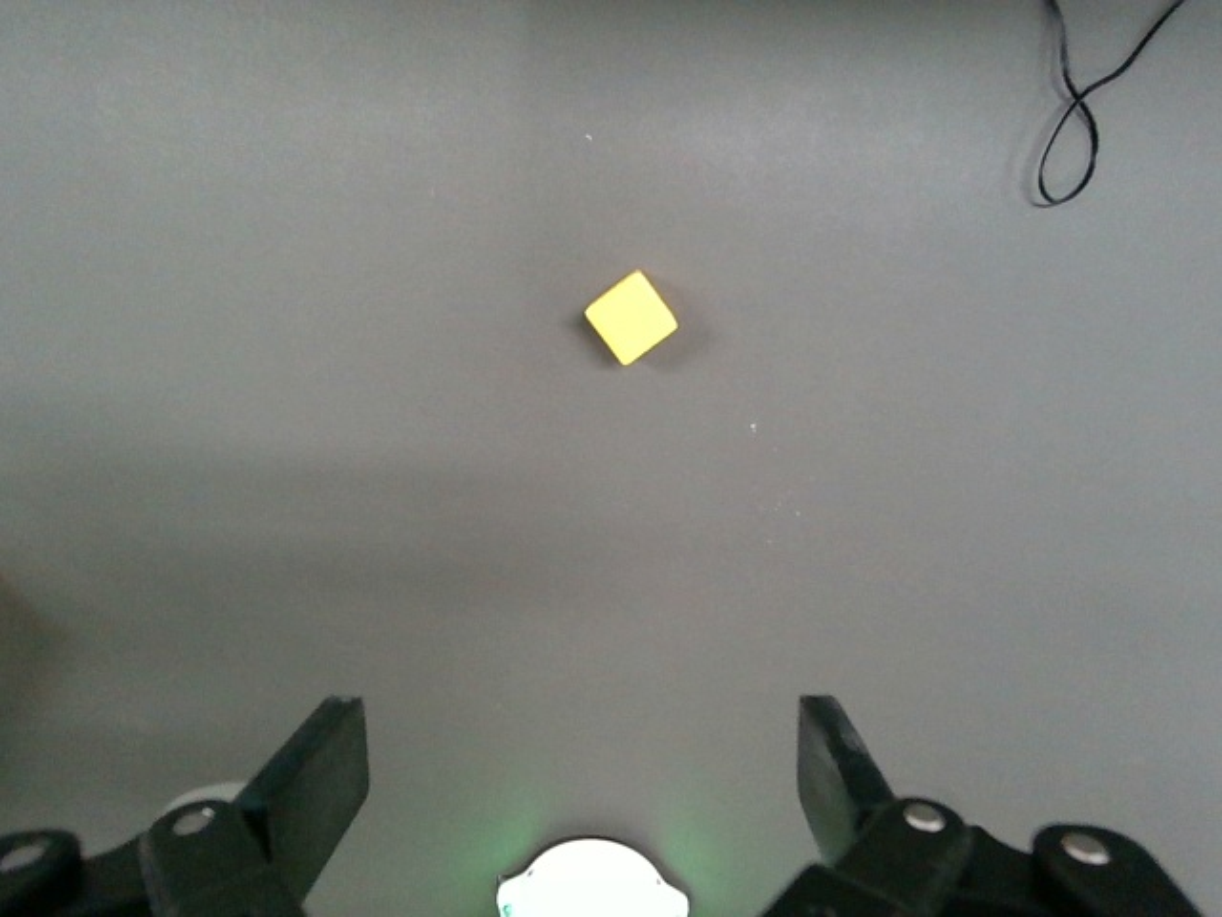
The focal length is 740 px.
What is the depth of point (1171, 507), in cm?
61.6
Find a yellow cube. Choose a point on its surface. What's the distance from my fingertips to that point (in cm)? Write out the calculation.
Where the fingertips would meet: at (567, 730), depth ~ 16.4 cm
Yellow cube: at (631, 316), depth ~ 53.8 cm
Ahead = object depth - fingertip depth = 53.8 - 16.4 = 37.4 cm
Right of the fingertips ~ 2.2 cm
Down from the fingertips ~ -16.5 cm
Straight-line distance = sqrt(ahead**2 + right**2 + down**2) = sqrt(37.4**2 + 2.2**2 + (-16.5)**2) = 40.9 cm
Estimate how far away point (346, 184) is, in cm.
56.3
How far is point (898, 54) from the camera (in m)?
0.529
